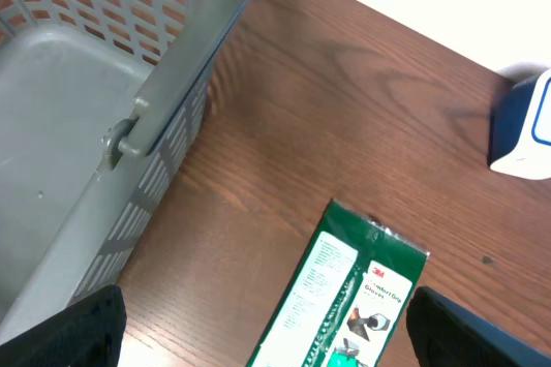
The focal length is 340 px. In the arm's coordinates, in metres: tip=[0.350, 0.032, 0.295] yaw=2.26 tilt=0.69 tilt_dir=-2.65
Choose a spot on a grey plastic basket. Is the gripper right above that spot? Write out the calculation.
Grey plastic basket: at (53, 171)
Where the gripper would land: (218, 271)
Offset right in the image ~ -0.183 m
Offset up in the image ~ 0.104 m
Image right, in the arm's axes = (cos(yaw), sin(yaw)) = (cos(2.26), sin(2.26)) = (-0.636, 0.772)
Image up, in the arm's axes = (-sin(yaw), cos(yaw)) = (-0.772, -0.636)
Move = offset right * image right + offset up * image up = -0.183 * (-0.636, 0.772) + 0.104 * (-0.772, -0.636) = (0.036, -0.207) m
Target = tip + move = (0.350, 0.032) + (0.036, -0.207) = (0.386, -0.175) m
Length of the move = sqrt(0.036**2 + (-0.207)**2) = 0.210 m
Lined up (within 0.02 m)? 0.210 >= 0.02, so no
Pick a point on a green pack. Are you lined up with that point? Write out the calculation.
Green pack: at (329, 331)
Where the gripper would land: (218, 271)
Offset right in the image ~ 0.128 m
Offset up in the image ~ -0.065 m
Image right, in the arm's axes = (cos(yaw), sin(yaw)) = (cos(2.26), sin(2.26)) = (-0.636, 0.772)
Image up, in the arm's axes = (-sin(yaw), cos(yaw)) = (-0.772, -0.636)
Move = offset right * image right + offset up * image up = 0.128 * (-0.636, 0.772) + (-0.065) * (-0.772, -0.636) = (-0.031, 0.140) m
Target = tip + move = (0.350, 0.032) + (-0.031, 0.140) = (0.319, 0.172) m
Length of the move = sqrt((-0.031)**2 + 0.140**2) = 0.143 m
Lined up (within 0.02 m)? 0.143 >= 0.02, so no
